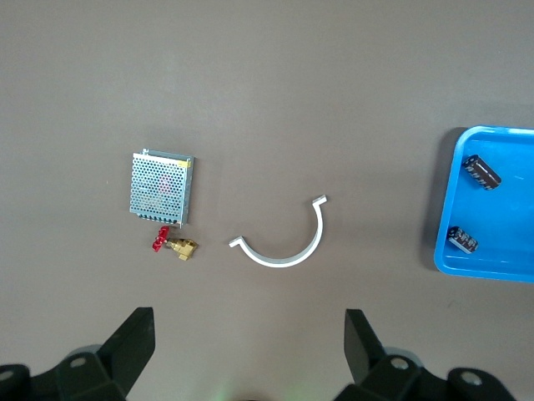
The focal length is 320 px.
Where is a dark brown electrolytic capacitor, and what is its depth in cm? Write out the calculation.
Location: (477, 167)
Opposite edges: (467, 158), (495, 186)
Span in the image = sqrt((495 - 467)^2 + (186 - 158)^2) = 40 px
Real span: about 6.8 cm
Distance = focal length * real span / span in the image = 320 * 6.8 / 40 = 54.4 cm
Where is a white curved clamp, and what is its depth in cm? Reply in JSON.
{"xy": [269, 262], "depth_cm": 61.3}
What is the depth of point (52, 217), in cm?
64.5
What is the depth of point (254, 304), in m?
0.654
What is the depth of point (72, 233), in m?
0.649
